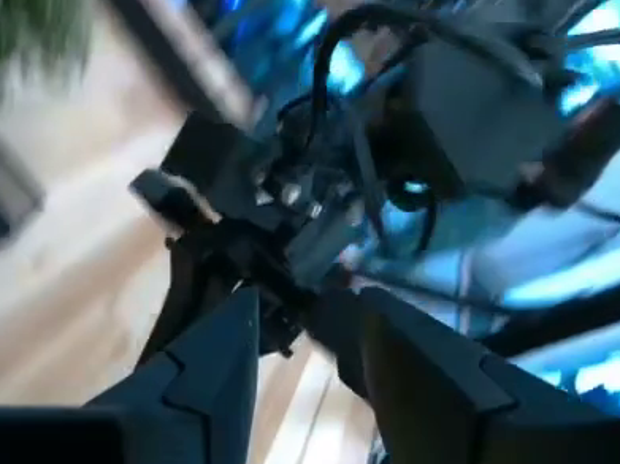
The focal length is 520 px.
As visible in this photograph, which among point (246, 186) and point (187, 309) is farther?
point (187, 309)

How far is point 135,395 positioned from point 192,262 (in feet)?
0.60

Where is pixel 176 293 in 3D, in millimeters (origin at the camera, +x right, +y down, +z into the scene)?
(-66, 30, 249)

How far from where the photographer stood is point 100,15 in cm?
62.5

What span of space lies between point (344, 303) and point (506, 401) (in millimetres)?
144

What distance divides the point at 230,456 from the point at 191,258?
0.18m

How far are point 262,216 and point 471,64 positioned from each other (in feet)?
0.34

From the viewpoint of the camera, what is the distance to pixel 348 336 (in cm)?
20.1

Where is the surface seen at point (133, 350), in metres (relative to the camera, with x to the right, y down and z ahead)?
(-0.153, 0.103, 0.435)

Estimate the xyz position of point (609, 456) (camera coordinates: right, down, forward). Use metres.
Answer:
(0.023, 0.018, 0.042)

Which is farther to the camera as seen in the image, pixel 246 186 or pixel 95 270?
pixel 95 270

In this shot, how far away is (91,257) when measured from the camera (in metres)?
0.44

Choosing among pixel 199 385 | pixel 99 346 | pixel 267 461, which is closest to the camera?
pixel 199 385

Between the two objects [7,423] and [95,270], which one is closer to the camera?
[7,423]

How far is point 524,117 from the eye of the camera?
0.678 feet

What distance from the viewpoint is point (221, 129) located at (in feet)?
0.69

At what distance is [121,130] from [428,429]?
0.55 metres

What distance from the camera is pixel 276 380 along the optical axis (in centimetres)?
57.8

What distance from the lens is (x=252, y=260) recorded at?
0.773 ft

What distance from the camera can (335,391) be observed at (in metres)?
0.67

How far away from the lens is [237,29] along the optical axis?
2531mm

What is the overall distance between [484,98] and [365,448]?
0.56m

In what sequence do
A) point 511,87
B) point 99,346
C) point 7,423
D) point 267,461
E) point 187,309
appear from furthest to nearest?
point 267,461, point 99,346, point 187,309, point 511,87, point 7,423
